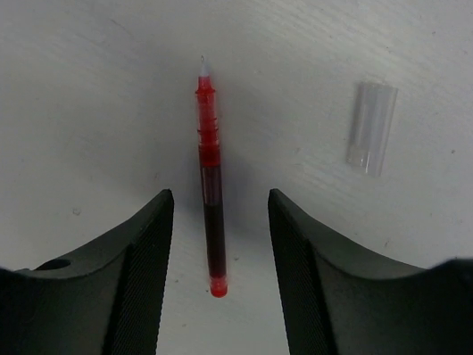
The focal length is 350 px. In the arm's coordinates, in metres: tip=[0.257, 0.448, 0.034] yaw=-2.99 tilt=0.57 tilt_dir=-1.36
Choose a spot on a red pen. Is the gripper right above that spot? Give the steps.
Red pen: at (209, 185)
Spot straight below the gripper: (223, 173)
Gap right in the image ≈ -0.006 m
Gap up in the image ≈ -0.006 m
Image right, in the arm's axes = (cos(yaw), sin(yaw)) = (cos(-2.99), sin(-2.99)) = (-0.989, -0.151)
Image up, in the arm's axes = (-sin(yaw), cos(yaw)) = (0.151, -0.989)
Move = gap right × image right + gap up × image up = -0.006 × (-0.989, -0.151) + (-0.006) × (0.151, -0.989) = (0.005, 0.007) m
Target = tip + move = (0.257, 0.448) + (0.005, 0.007) = (0.262, 0.455) m
Distance to move = √(0.005² + 0.007²) = 0.009 m
Lined up (within 0.02 m)? 0.009 < 0.02, so yes
